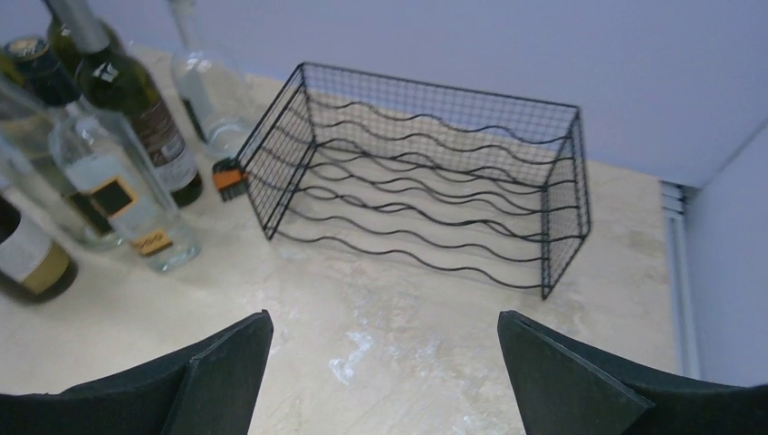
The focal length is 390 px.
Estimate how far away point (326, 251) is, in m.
0.522
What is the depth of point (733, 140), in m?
0.555
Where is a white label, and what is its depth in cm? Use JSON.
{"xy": [24, 248], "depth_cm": 41.3}
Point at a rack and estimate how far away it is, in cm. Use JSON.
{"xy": [417, 172], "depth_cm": 61.2}
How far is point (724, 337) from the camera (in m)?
0.461
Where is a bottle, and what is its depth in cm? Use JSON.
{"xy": [113, 79], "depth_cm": 41.1}
